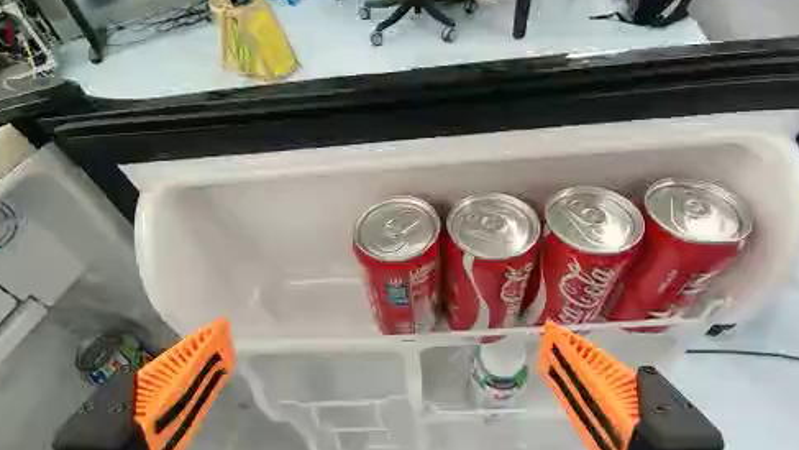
> Which way must the camera pan, right or left, for the door rack at x=273, y=278 to leave the frame without ever passing the middle?
right
> Turn this picture through a half turn: is the door rack at x=273, y=278 then on the left or right of it?
right
